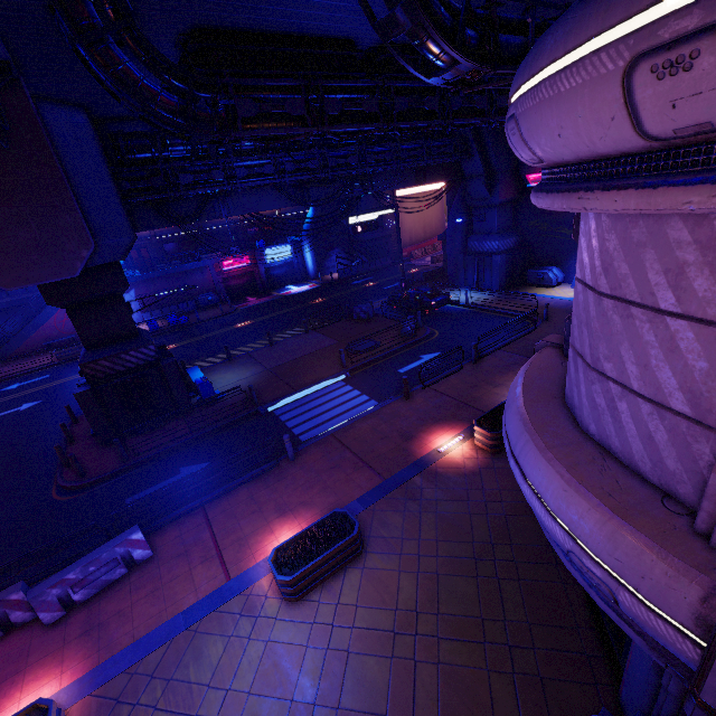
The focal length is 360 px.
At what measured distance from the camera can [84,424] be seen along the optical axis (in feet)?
59.3

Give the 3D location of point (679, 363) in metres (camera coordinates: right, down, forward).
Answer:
(3.15, 0.05, 3.51)

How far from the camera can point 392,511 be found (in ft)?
33.3

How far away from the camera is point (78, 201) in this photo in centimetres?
1259

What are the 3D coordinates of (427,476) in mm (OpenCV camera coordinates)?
(2187, 3691, 11195)

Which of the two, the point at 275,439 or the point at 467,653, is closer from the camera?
the point at 467,653

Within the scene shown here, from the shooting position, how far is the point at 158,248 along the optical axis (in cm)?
4094

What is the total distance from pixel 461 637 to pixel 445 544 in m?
2.07

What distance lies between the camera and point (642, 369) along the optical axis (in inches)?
154

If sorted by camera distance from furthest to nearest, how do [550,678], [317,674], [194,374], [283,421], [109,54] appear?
[194,374] > [283,421] > [109,54] > [317,674] > [550,678]

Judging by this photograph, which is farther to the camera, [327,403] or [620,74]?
[327,403]

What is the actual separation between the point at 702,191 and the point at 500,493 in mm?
9326

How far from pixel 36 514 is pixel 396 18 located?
17891mm

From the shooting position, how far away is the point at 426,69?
1293 centimetres

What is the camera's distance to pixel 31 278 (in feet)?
33.8

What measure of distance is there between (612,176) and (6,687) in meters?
13.7

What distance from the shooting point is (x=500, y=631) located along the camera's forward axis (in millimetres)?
7094

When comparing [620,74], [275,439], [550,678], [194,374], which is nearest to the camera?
[620,74]

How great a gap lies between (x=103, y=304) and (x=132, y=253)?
31.7 metres

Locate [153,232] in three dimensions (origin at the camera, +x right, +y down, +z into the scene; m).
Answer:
(-22.51, -13.88, 39.47)

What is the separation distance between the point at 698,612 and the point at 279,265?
1766 inches

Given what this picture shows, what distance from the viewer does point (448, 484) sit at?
10.7 metres

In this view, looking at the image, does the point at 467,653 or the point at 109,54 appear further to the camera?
the point at 109,54
